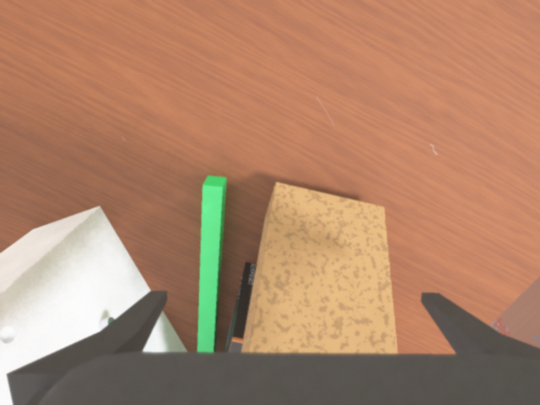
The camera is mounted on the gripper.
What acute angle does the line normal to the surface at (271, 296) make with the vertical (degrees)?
63 deg.
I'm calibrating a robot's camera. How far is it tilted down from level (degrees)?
66 deg.
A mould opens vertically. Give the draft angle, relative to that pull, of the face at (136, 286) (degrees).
0 deg.
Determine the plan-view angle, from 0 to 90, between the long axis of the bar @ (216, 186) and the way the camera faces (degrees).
2 deg.
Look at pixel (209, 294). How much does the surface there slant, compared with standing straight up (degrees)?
90 deg.
